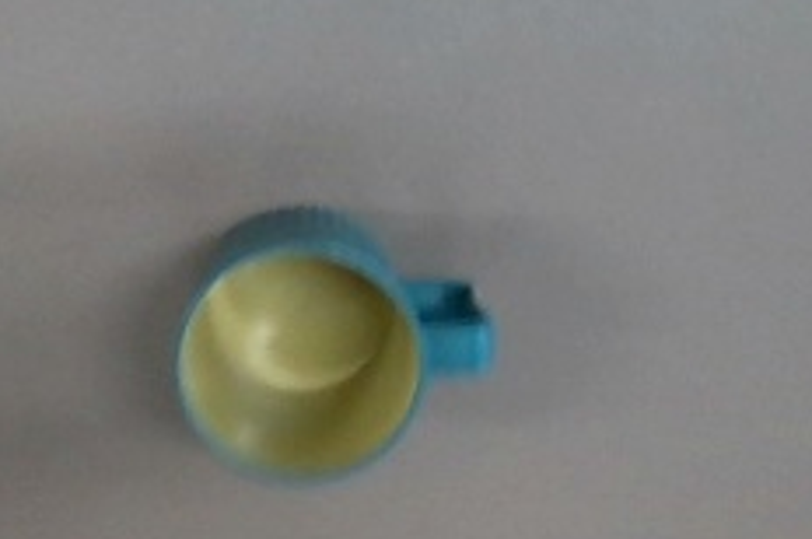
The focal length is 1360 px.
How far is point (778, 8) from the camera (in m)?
0.49
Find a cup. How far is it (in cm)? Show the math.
Pixel: (313, 355)
Edge pixels: (200, 289), (412, 411)
Apparent size = sqrt((412 - 200)**2 + (411 - 289)**2) = 245 px
True size ~ 9.3 cm
Distance = focal length * true size / apparent size = 1360 * 9.3 / 245 = 51.6 cm
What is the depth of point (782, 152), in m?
0.51
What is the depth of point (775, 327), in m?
0.53
